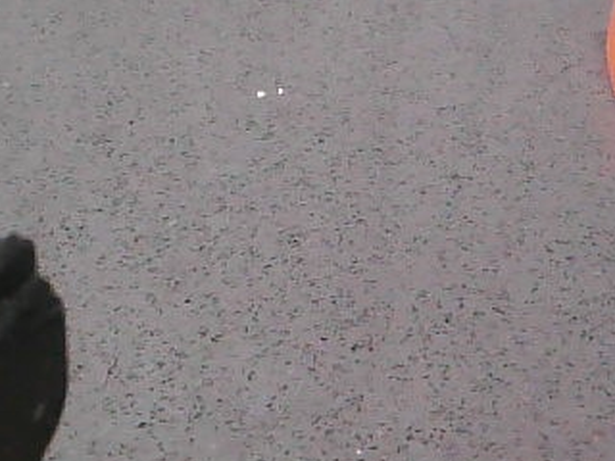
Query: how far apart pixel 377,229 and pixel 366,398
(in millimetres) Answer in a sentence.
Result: I get 102mm.
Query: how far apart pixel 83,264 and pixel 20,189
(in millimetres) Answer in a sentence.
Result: I get 70mm.
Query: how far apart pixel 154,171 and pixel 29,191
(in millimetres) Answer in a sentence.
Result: I get 61mm.
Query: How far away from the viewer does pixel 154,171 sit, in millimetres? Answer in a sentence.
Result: Its depth is about 510mm.
